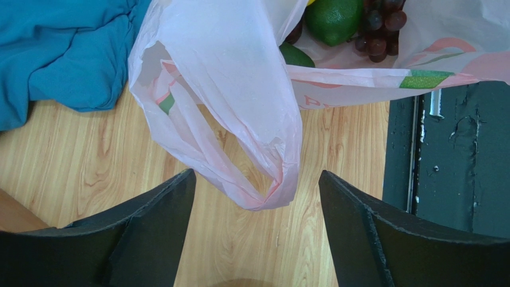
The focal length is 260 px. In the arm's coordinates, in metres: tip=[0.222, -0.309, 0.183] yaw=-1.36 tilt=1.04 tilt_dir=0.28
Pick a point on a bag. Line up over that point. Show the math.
Bag: pixel (225, 72)
Going straight down, the gripper lands at: (272, 183)
Error right in the image ≈ -0.015 m
Error up in the image ≈ 0.055 m
Image right, in the arm's axes = (cos(yaw), sin(yaw)) = (cos(-1.36), sin(-1.36)) = (0.209, -0.978)
Image up, in the arm's axes = (-sin(yaw), cos(yaw)) = (0.978, 0.209)
Move = error right × image right + error up × image up = -0.015 × (0.209, -0.978) + 0.055 × (0.978, 0.209) = (0.051, 0.026) m
Target = tip + move = (0.222, -0.309) + (0.051, 0.026) = (0.273, -0.283) m
Length of the move = √(0.051² + 0.026²) = 0.057 m
Lined up before the move (within 0.02 m)? 0.057 ≥ 0.02, so no
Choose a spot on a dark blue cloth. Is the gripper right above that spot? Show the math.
Dark blue cloth: pixel (68, 38)
Going straight down, the gripper lands at: (272, 183)
Error right in the image ≈ -0.260 m
Error up in the image ≈ 0.180 m
Image right, in the arm's axes = (cos(yaw), sin(yaw)) = (cos(-1.36), sin(-1.36)) = (0.209, -0.978)
Image up, in the arm's axes = (-sin(yaw), cos(yaw)) = (0.978, 0.209)
Move = error right × image right + error up × image up = -0.260 × (0.209, -0.978) + 0.180 × (0.978, 0.209) = (0.122, 0.292) m
Target = tip + move = (0.222, -0.309) + (0.122, 0.292) = (0.344, -0.017) m
Length of the move = √(0.122² + 0.292²) = 0.316 m
Lined up (within 0.02 m)? 0.316 ≥ 0.02, so no
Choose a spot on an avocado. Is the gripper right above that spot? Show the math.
Avocado: pixel (333, 16)
Going straight down, the gripper lands at: (272, 183)
Error right in the image ≈ 0.070 m
Error up in the image ≈ 0.185 m
Image right, in the arm's axes = (cos(yaw), sin(yaw)) = (cos(-1.36), sin(-1.36)) = (0.209, -0.978)
Image up, in the arm's axes = (-sin(yaw), cos(yaw)) = (0.978, 0.209)
Move = error right × image right + error up × image up = 0.070 × (0.209, -0.978) + 0.185 × (0.978, 0.209) = (0.196, -0.030) m
Target = tip + move = (0.222, -0.309) + (0.196, -0.030) = (0.418, -0.339) m
Length of the move = √(0.196² + (-0.030)²) = 0.198 m
Lined up (within 0.02 m)? 0.198 ≥ 0.02, so no
